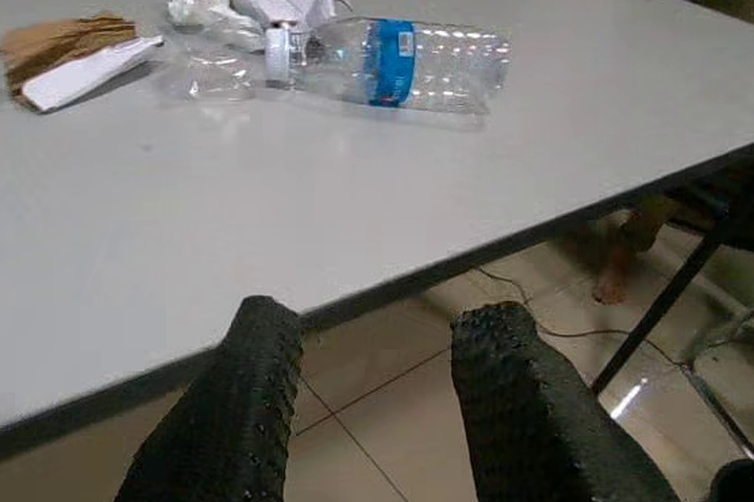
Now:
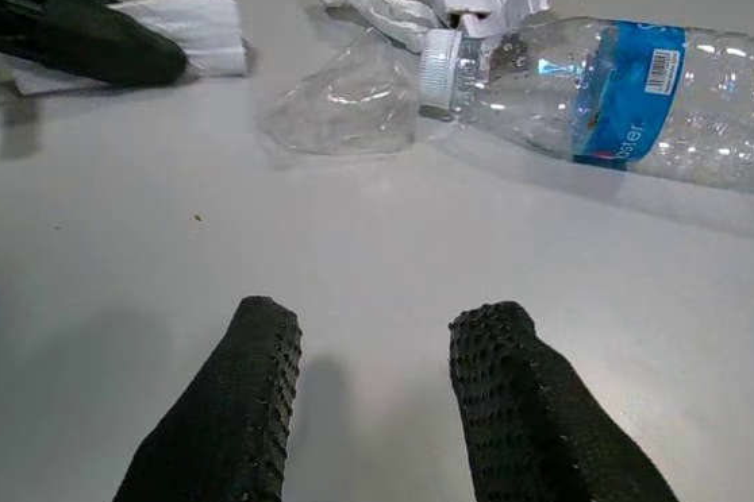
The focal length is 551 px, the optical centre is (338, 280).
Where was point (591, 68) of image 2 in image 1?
[368, 46]
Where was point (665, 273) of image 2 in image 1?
[431, 152]
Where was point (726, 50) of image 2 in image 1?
[435, 32]
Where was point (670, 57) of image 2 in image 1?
[408, 35]
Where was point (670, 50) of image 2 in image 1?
[407, 32]
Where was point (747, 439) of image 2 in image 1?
[483, 210]
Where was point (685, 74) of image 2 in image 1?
[417, 46]
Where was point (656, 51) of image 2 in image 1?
[400, 33]
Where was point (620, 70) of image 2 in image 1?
[385, 45]
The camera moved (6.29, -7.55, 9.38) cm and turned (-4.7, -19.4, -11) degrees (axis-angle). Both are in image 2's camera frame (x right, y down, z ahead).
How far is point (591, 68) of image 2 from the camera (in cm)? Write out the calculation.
Same point in image 1: (368, 46)
Lens distortion: small
Corrected for the turn = (368, 46) rotated by (4.7, 19.4, 11) degrees = (629, -5)
Parallax in y = -5 - 68 = -73 px
Pixels from centre = -5 - 280 = -285 px
Depth = (focal length * move down - pixels from centre * move ahead) / parallax = (551 * (-7.55) - (-285) * 9.38) / (-73) = (-4160.05 - (-2673.3)) / (-73) = -1486.75 / (-73) = 20.4 cm
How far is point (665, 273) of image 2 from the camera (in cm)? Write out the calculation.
Same point in image 1: (431, 152)
Lens distortion: small
Corrected for the turn = (431, 152) rotated by (4.7, 19.4, 11) degrees = (680, 125)
Parallax in y = 125 - 273 = -148 px
Pixels from centre = 125 - 280 = -155 px
Depth = (focal length * move down - pixels from centre * move ahead) / parallax = (551 * (-7.55) - (-155) * 9.38) / (-148) = (-4160.05 - (-1453.9)) / (-148) = -2706.15 / (-148) = 18.3 cm
